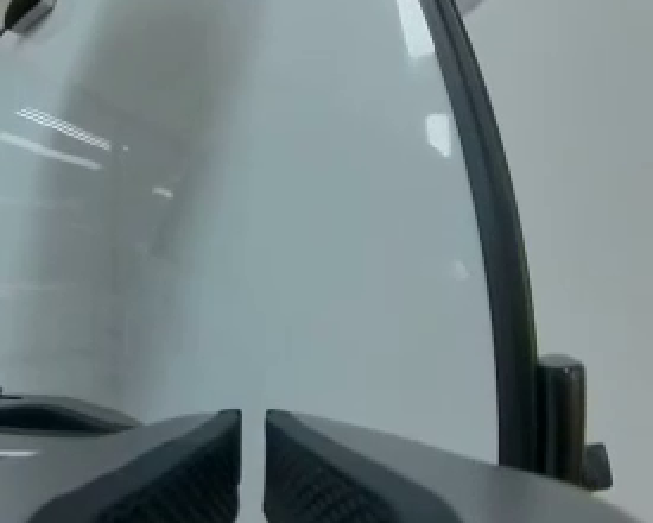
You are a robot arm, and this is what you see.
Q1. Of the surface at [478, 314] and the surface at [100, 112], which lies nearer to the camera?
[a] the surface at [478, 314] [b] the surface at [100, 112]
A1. a

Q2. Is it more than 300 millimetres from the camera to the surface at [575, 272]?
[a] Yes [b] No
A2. b

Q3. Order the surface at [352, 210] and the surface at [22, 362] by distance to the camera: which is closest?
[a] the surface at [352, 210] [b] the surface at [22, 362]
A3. a

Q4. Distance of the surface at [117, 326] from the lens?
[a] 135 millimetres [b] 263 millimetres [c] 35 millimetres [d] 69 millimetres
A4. b

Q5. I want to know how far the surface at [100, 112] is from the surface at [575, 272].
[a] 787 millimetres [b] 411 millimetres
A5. b

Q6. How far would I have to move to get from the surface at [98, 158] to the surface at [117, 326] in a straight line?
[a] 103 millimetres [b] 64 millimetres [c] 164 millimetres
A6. c

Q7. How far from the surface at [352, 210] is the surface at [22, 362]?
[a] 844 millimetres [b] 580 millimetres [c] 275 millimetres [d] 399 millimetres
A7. d

